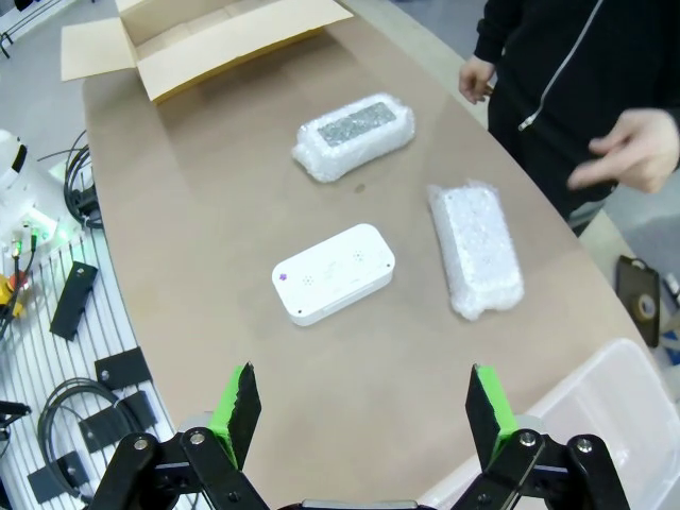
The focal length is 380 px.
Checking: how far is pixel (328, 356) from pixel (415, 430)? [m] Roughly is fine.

0.13 metres

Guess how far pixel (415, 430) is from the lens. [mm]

408 millimetres

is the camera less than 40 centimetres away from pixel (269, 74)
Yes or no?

No

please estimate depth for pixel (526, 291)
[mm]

469 millimetres

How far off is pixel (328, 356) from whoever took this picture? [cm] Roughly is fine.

44 centimetres

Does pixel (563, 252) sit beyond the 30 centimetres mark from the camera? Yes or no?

Yes

